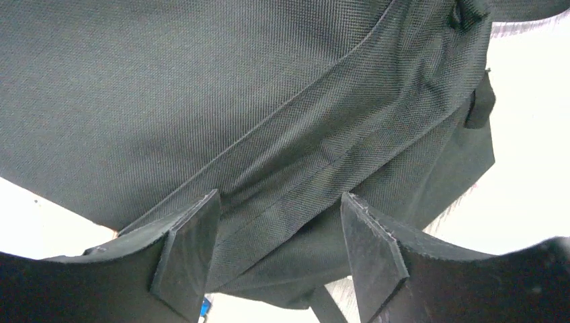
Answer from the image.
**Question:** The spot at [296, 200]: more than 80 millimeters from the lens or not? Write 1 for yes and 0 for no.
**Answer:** 1

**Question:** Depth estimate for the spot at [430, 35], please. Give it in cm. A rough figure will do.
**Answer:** 14 centimeters

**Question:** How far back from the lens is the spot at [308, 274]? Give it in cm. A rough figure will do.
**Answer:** 18 centimeters

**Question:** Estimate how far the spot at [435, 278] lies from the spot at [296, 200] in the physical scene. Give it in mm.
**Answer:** 103 millimeters

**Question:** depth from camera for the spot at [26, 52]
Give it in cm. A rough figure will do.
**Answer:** 12 centimeters

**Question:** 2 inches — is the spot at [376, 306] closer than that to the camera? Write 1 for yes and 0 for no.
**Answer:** 0

